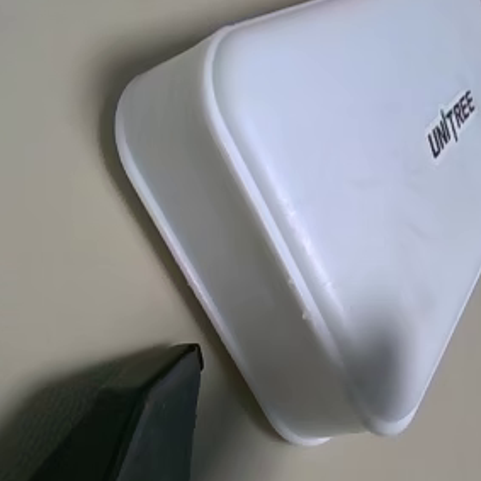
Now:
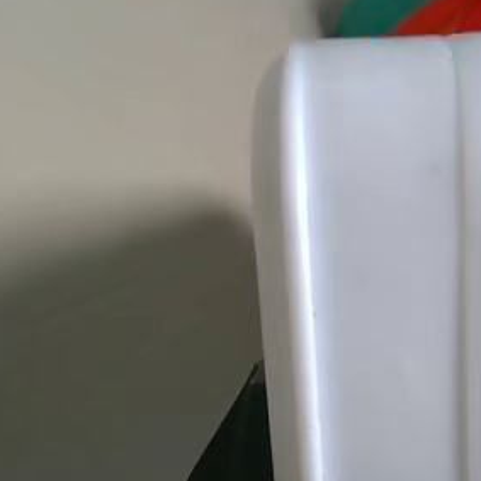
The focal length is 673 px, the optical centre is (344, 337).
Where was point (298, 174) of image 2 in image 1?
moved
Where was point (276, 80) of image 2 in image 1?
moved
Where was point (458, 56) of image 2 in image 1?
moved
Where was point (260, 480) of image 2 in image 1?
on the gripper
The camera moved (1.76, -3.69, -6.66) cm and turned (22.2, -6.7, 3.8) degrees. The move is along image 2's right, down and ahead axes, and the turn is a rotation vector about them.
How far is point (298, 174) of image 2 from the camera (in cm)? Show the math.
Match in image 1: it moved, so can't triangulate
Estimated depth ≈ 6.0 cm
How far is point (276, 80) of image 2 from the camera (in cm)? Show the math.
Match in image 1: it moved, so can't triangulate
Estimated depth ≈ 6.1 cm
